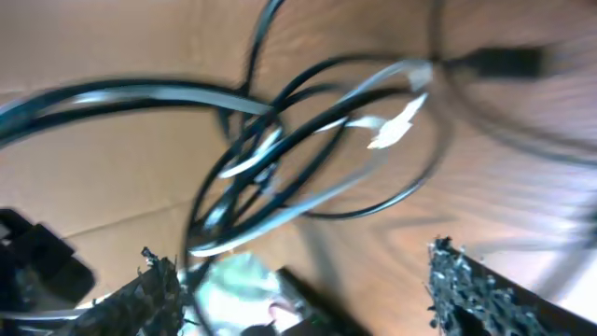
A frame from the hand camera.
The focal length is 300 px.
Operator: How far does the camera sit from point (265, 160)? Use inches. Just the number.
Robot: 5.6
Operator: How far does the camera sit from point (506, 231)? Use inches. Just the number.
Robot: 7.8
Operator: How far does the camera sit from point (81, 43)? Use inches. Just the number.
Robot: 30.5
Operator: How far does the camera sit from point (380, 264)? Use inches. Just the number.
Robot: 13.3
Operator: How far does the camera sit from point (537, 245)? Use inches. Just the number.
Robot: 7.2
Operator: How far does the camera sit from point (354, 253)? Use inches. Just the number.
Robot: 15.0
